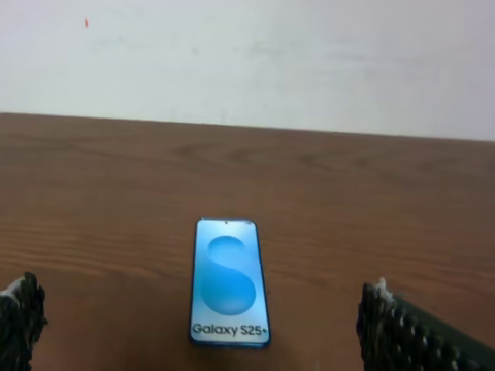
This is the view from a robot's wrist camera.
What's the forward offset of the phone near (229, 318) from the fingertips along the tool axis? -> 15.7 centimetres forward.
To aim straight at the phone, how far up or down in the tool frame should the gripper travel? -> Moving 17.9 centimetres down aligns it.
For alignment with the phone, what lateral step should the arm take? -> That's 2.4 centimetres to the right.
